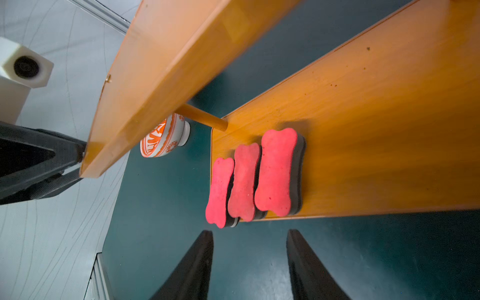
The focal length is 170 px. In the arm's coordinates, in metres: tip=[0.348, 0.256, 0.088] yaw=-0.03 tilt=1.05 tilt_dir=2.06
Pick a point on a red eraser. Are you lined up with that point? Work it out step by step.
Red eraser: at (277, 194)
Where the gripper would land if it went straight down: (301, 238)
Gap right in the image ≈ -0.006 m
Gap up in the image ≈ 0.031 m
Image right, in the arm's axes = (cos(yaw), sin(yaw)) = (cos(-0.03), sin(-0.03)) = (1.000, -0.030)
Image up, in the arm's axes = (-sin(yaw), cos(yaw)) = (0.030, 1.000)
Move = gap right × image right + gap up × image up = -0.006 × (1.000, -0.030) + 0.031 × (0.030, 1.000) = (-0.005, 0.031) m
Goal = tip + move = (0.348, 0.256) + (-0.005, 0.031) = (0.343, 0.287) m
Distance to move = √((-0.005)² + 0.031²) = 0.031 m
Lined up (within 0.02 m)? 0.031 ≥ 0.02, so no
